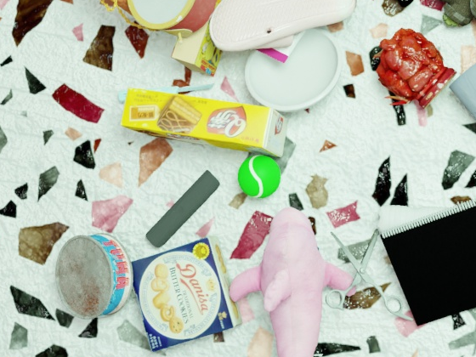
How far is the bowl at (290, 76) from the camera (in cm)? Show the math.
Edge pixels: (249, 93), (340, 56)
Actual span ≈ 14.8 cm
Span in the image = √((340 − 249)² + (93 − 56)²) = 98 px
Focal length ≈ 780 px
Distance = focal length × actual span ÷ span in the image = 780 × 14.8 ÷ 98 = 117.8 cm
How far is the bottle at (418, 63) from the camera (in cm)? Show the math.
Edge pixels: (383, 39), (432, 100)
Actual span ≈ 11.2 cm
Span in the image = √((432 − 383)² + (100 − 39)²) = 78 px
Distance = focal length × actual span ÷ span in the image = 780 × 11.2 ÷ 78 = 112.0 cm
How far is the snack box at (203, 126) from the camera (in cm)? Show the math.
Edge pixels: (123, 105), (286, 135)
Actual span ≈ 24.9 cm
Span in the image = √((286 − 123)² + (135 − 105)²) = 166 px
Distance = focal length × actual span ÷ span in the image = 780 × 24.9 ÷ 166 = 117.0 cm
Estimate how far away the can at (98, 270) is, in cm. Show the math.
Edge pixels: (93, 234), (93, 318)
Actual span ≈ 13.2 cm
Span in the image = 318 − 234 = 84 px
Distance = focal length × actual span ÷ span in the image = 780 × 13.2 ÷ 84 = 122.6 cm
